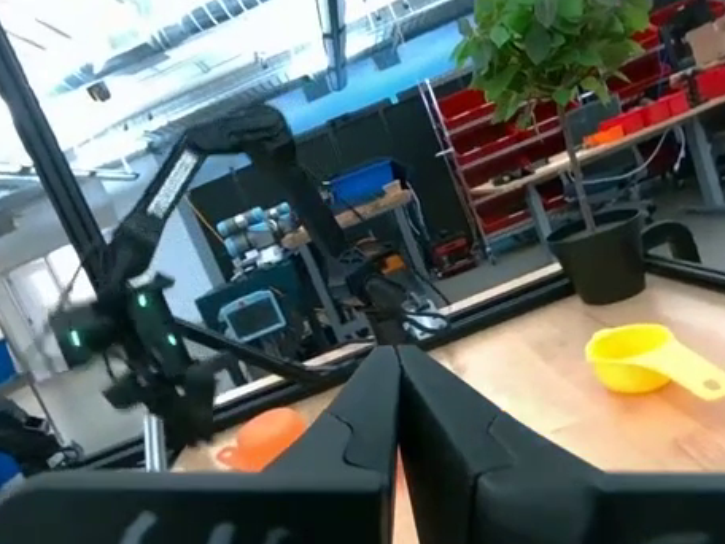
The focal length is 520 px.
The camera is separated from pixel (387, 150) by 4.5 m.
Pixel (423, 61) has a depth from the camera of 4.7 m.
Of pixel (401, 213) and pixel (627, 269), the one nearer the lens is pixel (627, 269).
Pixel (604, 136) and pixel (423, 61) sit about 2.1 m from each other.
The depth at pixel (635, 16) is 0.6 m.
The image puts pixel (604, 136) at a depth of 3.2 m.
